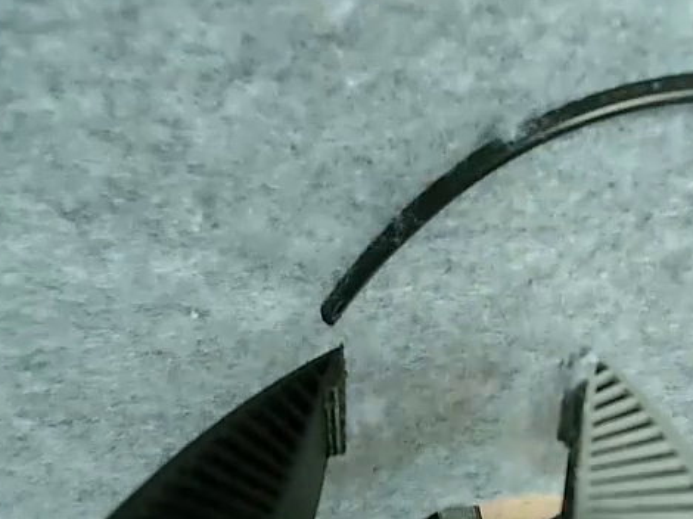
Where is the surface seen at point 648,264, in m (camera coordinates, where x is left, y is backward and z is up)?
(-0.064, -0.140, -0.001)

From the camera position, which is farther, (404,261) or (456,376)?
(456,376)

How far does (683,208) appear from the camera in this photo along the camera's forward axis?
0.425 feet

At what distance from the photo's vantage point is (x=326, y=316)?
141 millimetres

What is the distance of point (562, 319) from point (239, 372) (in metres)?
0.075

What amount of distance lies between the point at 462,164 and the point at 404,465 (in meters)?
0.105

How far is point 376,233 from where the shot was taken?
0.127 m

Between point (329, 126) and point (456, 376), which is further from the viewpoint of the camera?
point (456, 376)

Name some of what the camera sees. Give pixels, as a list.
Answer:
- black cable [556, 126]

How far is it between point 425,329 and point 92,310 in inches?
2.73

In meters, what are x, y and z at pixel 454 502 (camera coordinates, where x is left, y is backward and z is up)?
(-0.034, -0.209, -0.077)

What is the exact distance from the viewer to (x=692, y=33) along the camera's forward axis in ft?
0.341

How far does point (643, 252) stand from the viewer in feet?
0.450

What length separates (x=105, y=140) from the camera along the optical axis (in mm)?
109

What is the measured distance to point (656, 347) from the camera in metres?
0.161

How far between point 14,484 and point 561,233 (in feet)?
0.496

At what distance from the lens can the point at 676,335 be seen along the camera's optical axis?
15.9cm

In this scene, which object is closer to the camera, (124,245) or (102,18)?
(102,18)
